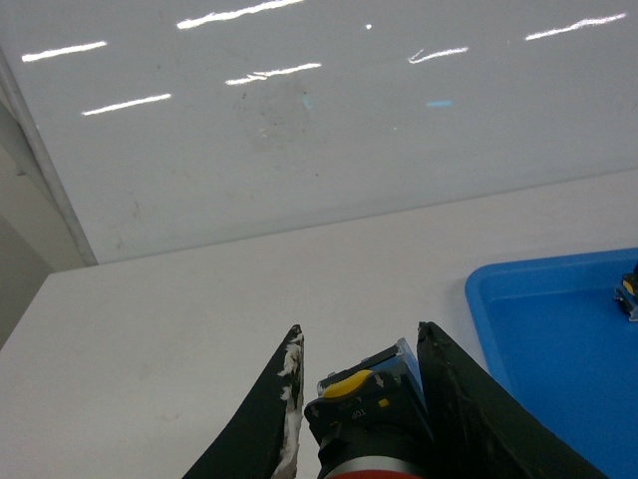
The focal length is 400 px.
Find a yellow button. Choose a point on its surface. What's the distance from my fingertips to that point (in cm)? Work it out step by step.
Where the fingertips would meet: pixel (364, 341), depth: about 10.0 cm
Yellow button: pixel (346, 386), depth: about 8.8 cm
Ahead = object depth - fingertip depth = 8.8 - 10.0 = -1.2 cm
Right of the fingertips: about -0.5 cm
Down from the fingertips: about 0.7 cm
Straight-line distance = sqrt(ahead^2 + right^2 + down^2) = sqrt((-1.2)^2 + (-0.5)^2 + 0.7^2) = 1.5 cm
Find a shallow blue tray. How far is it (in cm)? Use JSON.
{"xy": [559, 343], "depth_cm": 37.2}
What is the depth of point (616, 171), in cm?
54.8
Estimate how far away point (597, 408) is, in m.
0.328
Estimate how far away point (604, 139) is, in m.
0.535
